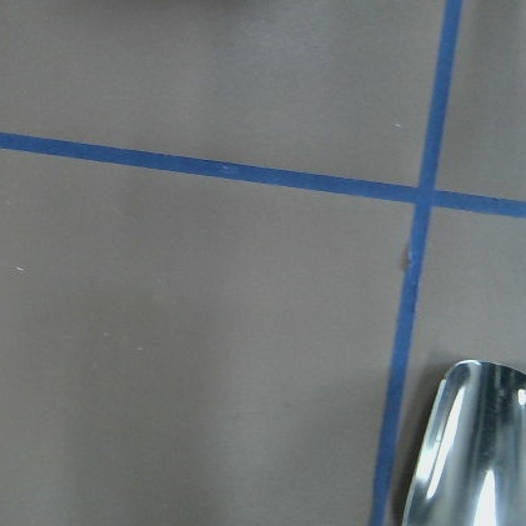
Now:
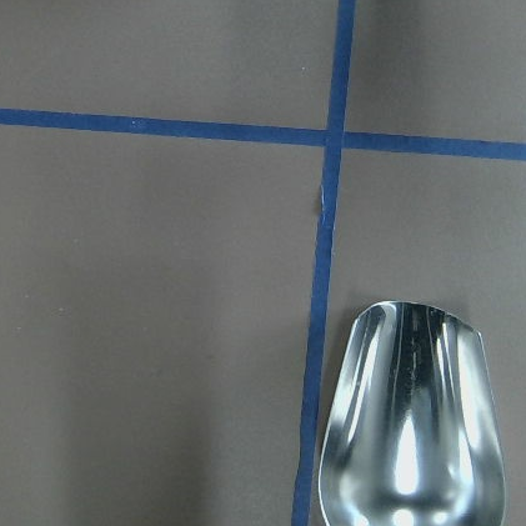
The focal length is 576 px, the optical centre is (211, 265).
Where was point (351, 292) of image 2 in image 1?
[433, 350]
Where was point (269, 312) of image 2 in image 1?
[350, 364]
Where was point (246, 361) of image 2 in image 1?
[325, 412]
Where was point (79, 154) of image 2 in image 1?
[168, 195]
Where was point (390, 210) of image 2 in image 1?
[476, 270]
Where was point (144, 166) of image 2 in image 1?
[233, 211]
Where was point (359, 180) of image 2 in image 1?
[447, 239]
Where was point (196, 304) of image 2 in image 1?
[278, 351]
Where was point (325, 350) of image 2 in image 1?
[404, 405]
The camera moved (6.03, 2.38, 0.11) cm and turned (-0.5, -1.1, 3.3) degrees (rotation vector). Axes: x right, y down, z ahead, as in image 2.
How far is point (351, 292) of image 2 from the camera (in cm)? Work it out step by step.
In image 1: (433, 350)
Lens distortion: small
Without the rotation = (433, 350) rotated by (0.5, 1.1, -3.3) degrees = (450, 332)
Parallax in x = 450 - 351 = 99 px
Pixels from centre = 450 - 211 = 239 px
Depth = (focal length * move right - pixels from centre * move ahead) / parallax = (576 * 6.03 - 239 * 0.11) / 99 = (3473.28 - 26.29) / 99 = 3446.99 / 99 = 34.8 cm
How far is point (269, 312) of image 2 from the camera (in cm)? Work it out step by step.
In image 1: (350, 364)
Lens distortion: small
Without the rotation = (350, 364) rotated by (0.5, 1.1, -3.3) degrees = (367, 351)
Parallax in x = 367 - 269 = 98 px
Pixels from centre = 367 - 211 = 156 px
Depth = (focal length * move right - pixels from centre * move ahead) / parallax = (576 * 6.03 - 156 * 0.11) / 98 = (3473.28 - 17.16) / 98 = 3456.12 / 98 = 35.3 cm
